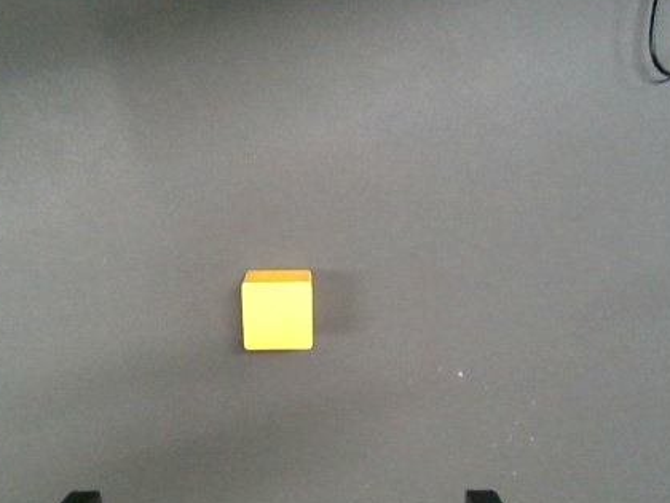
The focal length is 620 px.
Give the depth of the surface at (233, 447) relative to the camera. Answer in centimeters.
approximately 50.6 cm
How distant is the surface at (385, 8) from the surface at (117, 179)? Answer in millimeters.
approximately 236 mm
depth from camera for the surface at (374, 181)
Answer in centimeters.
approximately 48.0 cm
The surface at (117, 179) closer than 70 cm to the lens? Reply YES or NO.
YES
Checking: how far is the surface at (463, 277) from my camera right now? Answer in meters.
approximately 0.495 m
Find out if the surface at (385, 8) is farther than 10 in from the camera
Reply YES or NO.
YES
